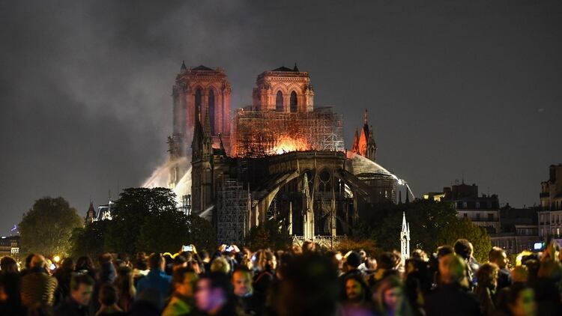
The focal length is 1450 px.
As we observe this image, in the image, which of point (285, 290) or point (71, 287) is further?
point (71, 287)

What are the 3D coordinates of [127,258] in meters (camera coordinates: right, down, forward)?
(-3.76, 2.46, 35.25)

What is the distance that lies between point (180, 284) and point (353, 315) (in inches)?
145

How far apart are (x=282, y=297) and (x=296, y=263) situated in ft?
1.08

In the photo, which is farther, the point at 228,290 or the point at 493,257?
the point at 493,257

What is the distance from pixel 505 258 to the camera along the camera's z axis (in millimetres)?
24500

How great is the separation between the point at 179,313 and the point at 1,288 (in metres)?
3.30

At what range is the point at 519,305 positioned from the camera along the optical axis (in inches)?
632

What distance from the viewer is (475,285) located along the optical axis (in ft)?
83.1

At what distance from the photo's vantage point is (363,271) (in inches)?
1011

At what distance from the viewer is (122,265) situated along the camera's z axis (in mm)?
26969

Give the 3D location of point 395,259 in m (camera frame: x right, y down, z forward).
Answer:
(1.99, 1.77, 25.19)

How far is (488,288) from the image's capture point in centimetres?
2144

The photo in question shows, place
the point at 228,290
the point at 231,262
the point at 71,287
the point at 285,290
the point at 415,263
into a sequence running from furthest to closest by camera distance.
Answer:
the point at 231,262
the point at 415,263
the point at 71,287
the point at 228,290
the point at 285,290

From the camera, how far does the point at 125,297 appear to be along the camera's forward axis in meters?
22.2

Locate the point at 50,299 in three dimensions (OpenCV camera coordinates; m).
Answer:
(-3.28, 2.01, 20.59)

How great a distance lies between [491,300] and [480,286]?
0.27 meters

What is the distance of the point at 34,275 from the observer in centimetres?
2056

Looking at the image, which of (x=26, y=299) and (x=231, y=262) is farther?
(x=231, y=262)

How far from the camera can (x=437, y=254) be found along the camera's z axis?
2444 centimetres

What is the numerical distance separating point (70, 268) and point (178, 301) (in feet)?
29.7

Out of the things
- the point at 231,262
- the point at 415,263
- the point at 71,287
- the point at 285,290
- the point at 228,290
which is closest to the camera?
the point at 285,290

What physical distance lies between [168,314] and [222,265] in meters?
4.39
